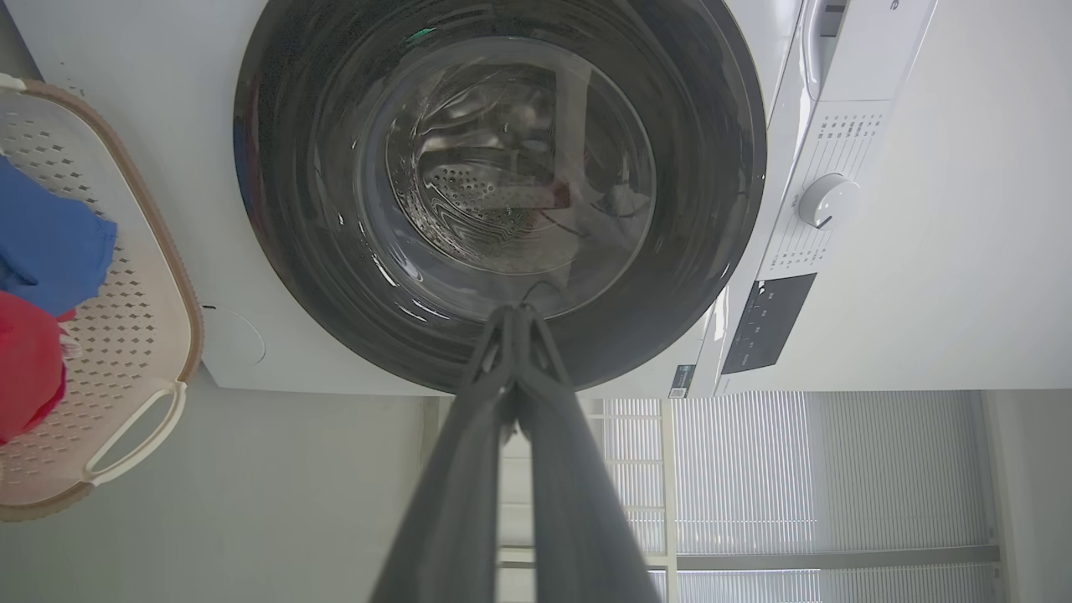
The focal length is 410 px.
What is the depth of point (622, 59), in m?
0.343
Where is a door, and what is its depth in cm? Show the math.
Pixel: (711, 209)
Edges: (242, 195), (761, 195)
Size in pixels = 761 - 242 = 519 px
True size ≈ 48.9 cm
Distance = focal length × true size / size in pixels = 410 × 48.9 / 519 = 38.6 cm
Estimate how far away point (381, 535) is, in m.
1.229
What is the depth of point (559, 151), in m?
0.432
